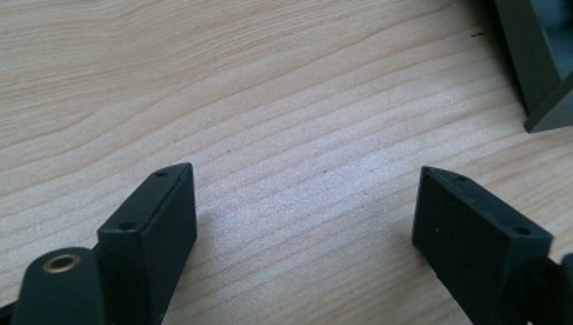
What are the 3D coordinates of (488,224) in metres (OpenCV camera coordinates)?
(0.037, 0.011, 0.068)

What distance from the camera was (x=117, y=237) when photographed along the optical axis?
0.208 ft

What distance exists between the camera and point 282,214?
113 millimetres

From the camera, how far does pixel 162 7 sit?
0.158 m

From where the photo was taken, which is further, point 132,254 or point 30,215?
point 30,215

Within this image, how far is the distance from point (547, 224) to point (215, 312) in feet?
0.342

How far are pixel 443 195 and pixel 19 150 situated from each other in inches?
5.18

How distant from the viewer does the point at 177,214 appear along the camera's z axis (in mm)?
80

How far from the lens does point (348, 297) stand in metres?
0.101

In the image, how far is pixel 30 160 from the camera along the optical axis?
11.7cm

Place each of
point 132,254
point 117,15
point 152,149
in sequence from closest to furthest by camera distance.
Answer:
point 132,254
point 152,149
point 117,15

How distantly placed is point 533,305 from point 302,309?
5.4 cm

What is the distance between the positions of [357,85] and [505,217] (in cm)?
8.2

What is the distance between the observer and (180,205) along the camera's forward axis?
3.26 inches

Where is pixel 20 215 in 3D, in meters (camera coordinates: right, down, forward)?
(-0.082, 0.016, 0.107)

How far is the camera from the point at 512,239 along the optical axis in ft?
0.206

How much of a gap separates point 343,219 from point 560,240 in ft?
0.215

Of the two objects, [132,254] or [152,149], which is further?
[152,149]

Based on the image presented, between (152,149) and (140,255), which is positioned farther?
(152,149)

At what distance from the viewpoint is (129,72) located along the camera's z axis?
13.8 cm

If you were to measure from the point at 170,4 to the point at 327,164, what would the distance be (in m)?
0.103

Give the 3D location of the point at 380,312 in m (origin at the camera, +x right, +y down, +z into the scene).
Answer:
(0.026, 0.041, 0.099)

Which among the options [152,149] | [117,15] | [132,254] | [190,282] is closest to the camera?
[132,254]
